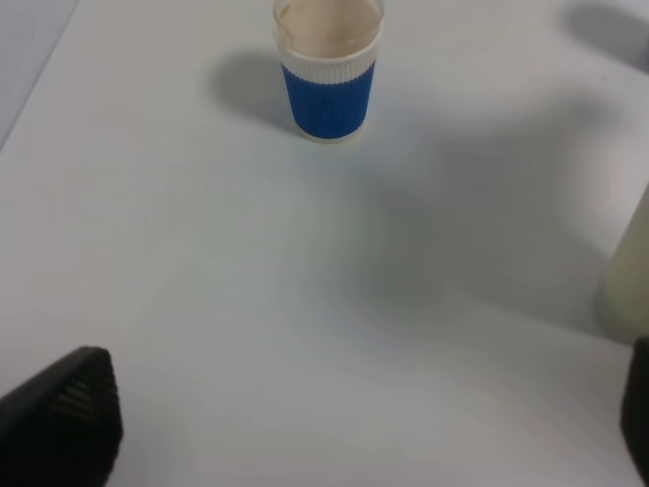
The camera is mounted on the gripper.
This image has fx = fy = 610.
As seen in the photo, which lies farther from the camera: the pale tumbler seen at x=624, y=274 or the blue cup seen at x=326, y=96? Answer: The blue cup
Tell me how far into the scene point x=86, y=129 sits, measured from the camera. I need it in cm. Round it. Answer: About 46 centimeters
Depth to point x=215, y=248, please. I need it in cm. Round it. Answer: About 39 centimeters
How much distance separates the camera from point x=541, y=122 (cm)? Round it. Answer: About 47 centimeters
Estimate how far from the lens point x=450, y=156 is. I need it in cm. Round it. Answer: About 44 centimeters
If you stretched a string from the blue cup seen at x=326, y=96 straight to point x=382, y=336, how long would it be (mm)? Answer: About 161 millimeters
